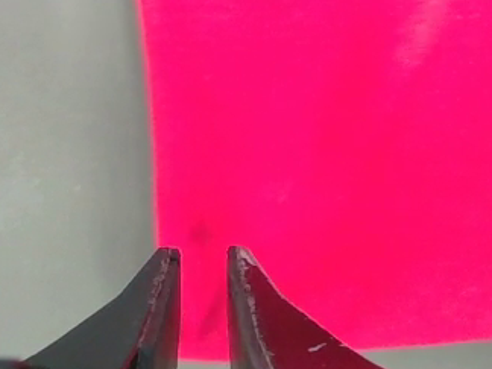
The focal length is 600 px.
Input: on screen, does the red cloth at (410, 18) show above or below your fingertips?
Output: Above
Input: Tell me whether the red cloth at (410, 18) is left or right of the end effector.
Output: Right
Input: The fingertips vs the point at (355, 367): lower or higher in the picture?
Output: Higher
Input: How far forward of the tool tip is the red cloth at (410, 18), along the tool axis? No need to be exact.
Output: Around 6 cm
